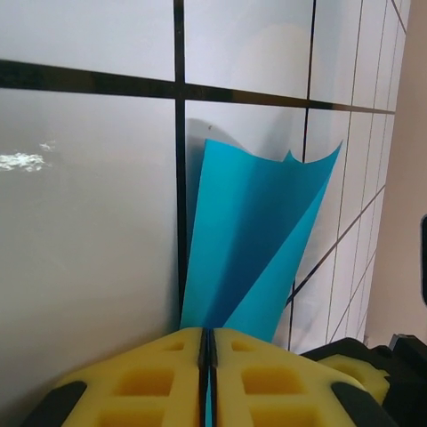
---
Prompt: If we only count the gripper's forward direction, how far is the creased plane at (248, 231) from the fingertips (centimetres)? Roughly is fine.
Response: About 3 centimeters.

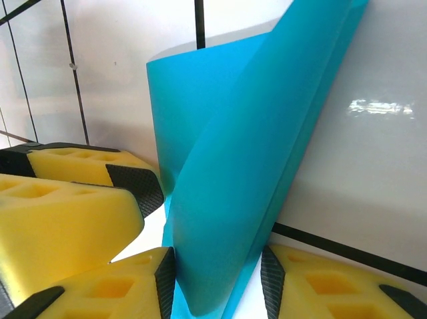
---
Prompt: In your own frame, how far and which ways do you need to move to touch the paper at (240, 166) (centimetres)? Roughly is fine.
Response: Right by 0 centimeters; up by 4 centimeters; back by 1 centimeter.

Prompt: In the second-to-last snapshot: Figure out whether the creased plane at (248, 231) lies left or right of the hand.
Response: Right.

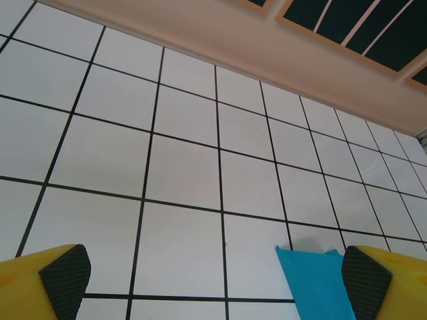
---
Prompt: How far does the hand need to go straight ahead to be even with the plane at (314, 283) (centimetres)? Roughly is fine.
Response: About 15 centimeters.

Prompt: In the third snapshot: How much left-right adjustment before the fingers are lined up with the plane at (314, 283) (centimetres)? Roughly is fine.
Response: Right by 12 centimeters.

